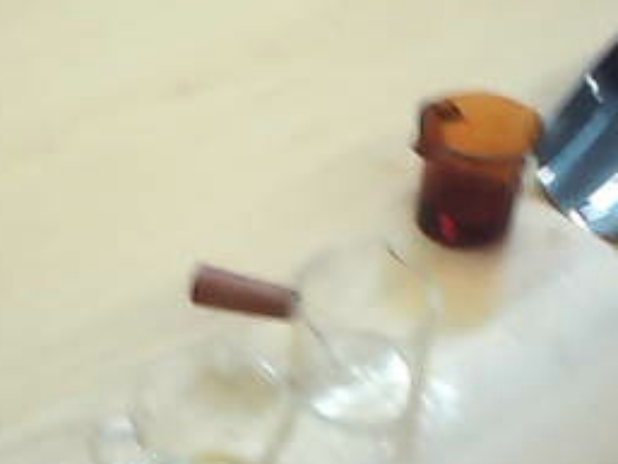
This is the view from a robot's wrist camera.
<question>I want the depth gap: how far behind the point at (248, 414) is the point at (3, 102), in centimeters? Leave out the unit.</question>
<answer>16.4</answer>
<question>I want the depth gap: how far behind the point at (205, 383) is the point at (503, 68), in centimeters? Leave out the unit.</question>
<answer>20.1</answer>
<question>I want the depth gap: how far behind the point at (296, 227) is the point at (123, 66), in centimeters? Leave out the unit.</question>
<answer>10.7</answer>
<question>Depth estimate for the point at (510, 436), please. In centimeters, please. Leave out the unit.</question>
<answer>48.3</answer>
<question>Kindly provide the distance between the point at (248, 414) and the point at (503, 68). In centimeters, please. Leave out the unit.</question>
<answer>31.7</answer>
